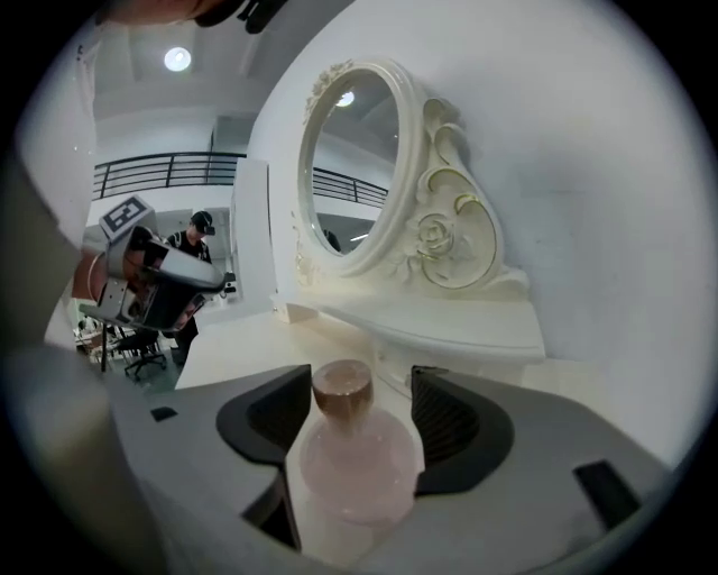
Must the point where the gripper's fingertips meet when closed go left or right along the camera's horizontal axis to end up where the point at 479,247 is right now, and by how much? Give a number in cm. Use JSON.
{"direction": "right", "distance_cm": 16.3}

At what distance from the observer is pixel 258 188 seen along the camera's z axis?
109.7cm

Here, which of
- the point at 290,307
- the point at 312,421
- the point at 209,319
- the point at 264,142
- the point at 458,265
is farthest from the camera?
the point at 264,142

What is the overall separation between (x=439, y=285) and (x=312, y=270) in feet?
1.445

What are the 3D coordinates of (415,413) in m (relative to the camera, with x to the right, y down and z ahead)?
(0.031, 0.072, 0.078)

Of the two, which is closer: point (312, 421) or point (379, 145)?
point (312, 421)

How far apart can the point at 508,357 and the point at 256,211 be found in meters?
1.474

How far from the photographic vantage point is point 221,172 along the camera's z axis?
2.343 metres

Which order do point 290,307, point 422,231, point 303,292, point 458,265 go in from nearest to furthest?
1. point 458,265
2. point 422,231
3. point 290,307
4. point 303,292

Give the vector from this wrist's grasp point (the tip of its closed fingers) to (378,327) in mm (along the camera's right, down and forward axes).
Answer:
(29, -2, 91)

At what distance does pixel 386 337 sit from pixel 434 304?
0.351 feet

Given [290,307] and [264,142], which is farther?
[264,142]

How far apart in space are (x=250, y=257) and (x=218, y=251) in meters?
2.767

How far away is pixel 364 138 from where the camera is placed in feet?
1.157

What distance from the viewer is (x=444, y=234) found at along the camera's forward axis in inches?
8.76

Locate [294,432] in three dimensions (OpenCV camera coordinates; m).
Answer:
(-0.034, 0.076, 0.067)

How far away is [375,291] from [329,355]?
16.0 cm

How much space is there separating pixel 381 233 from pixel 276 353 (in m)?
0.331

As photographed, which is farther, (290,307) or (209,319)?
(209,319)

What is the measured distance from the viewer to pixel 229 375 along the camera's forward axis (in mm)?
240

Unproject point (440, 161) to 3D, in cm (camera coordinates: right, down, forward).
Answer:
(11.9, -18.4, 20.6)

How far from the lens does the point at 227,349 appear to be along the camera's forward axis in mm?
349

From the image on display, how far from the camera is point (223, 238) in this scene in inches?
112.54

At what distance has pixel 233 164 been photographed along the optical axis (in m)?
2.489

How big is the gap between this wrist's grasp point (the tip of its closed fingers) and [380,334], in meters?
0.091

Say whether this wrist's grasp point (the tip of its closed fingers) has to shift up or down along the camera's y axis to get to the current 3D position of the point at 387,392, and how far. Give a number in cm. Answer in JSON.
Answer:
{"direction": "down", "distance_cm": 8.5}

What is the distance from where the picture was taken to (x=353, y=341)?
348 millimetres
